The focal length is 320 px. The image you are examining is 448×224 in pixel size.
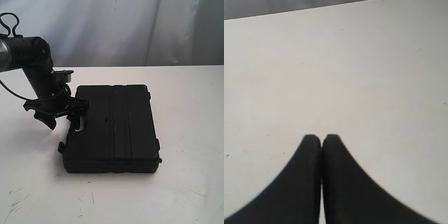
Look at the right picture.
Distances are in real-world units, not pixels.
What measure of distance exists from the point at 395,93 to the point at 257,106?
7.12 inches

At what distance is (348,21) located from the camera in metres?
0.586

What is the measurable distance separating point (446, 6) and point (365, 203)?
1.933 ft

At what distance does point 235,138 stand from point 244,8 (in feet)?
1.656

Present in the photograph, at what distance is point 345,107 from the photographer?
0.405 metres

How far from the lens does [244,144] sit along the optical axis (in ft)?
1.224

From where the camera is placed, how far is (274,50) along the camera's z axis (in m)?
0.531

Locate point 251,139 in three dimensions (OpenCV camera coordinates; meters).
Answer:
(-0.100, 0.033, 0.378)

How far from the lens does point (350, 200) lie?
0.075 meters

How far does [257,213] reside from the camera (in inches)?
2.65

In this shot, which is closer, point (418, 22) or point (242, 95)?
point (242, 95)

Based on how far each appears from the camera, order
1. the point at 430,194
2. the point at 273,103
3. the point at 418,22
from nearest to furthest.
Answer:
1. the point at 430,194
2. the point at 273,103
3. the point at 418,22

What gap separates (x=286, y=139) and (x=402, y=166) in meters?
0.132

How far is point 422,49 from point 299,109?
8.41 inches

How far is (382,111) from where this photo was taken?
0.395 metres

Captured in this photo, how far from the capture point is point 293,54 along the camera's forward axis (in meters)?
0.515

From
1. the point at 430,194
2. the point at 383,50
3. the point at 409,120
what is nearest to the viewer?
the point at 430,194

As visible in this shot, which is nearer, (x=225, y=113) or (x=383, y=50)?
(x=225, y=113)

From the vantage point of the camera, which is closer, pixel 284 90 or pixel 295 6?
pixel 284 90

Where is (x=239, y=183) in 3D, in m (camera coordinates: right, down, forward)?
(-0.099, 0.072, 0.332)

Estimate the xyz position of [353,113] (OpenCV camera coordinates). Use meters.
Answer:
(0.021, 0.002, 0.396)

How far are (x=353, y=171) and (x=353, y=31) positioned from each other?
1.601 ft

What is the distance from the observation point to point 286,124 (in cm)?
39.1
